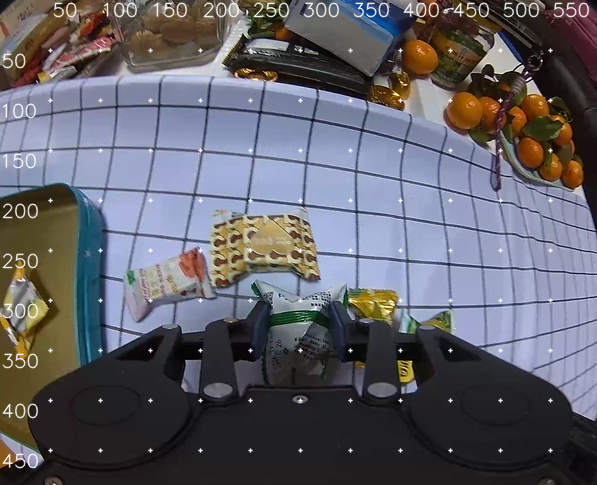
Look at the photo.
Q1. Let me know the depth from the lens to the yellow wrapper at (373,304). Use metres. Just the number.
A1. 0.167

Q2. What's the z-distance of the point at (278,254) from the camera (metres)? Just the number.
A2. 0.165

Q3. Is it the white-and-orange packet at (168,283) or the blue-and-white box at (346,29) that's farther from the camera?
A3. blue-and-white box

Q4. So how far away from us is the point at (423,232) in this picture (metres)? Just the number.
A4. 0.205

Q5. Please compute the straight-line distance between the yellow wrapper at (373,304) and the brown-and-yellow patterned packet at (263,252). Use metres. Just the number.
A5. 0.075

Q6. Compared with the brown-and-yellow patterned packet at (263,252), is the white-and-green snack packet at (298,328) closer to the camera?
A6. yes

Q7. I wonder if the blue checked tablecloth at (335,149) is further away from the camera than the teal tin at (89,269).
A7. yes

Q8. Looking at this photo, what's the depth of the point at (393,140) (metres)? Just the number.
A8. 0.208

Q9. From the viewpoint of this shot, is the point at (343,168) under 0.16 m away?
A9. no

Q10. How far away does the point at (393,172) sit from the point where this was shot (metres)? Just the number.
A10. 0.216

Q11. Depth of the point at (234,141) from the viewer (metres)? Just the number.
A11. 0.195

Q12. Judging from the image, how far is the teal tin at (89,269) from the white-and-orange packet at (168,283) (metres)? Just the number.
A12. 0.057

